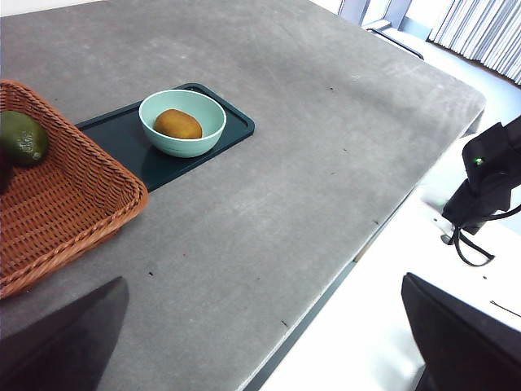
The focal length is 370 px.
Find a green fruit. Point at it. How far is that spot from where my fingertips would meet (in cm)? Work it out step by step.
Where the fingertips would meet: at (269, 284), depth ≈ 12.3 cm
Green fruit: at (22, 138), depth ≈ 43.2 cm
Ahead = object depth - fingertip depth = 43.2 - 12.3 = 30.9 cm
Right of the fingertips ≈ -28.6 cm
Down from the fingertips ≈ -9.6 cm
Straight-line distance = √(ahead² + right² + down²) = √(30.9² + (-28.6)² + (-9.6)²) = 43.2 cm
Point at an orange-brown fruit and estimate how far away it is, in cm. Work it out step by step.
Position in the image: (177, 124)
Edges: (157, 117), (202, 132)
Span in the image = √((202 - 157)² + (132 - 117)²) = 47 px
Actual span ≈ 6.9 cm
Distance from the camera = focal length · actual span / span in the image = 370 · 6.9 / 47 = 54.3 cm
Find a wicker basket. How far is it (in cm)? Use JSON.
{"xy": [57, 196], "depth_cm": 44.5}
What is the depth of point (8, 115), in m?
0.443
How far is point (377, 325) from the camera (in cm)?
42.8
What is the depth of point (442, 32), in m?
3.116
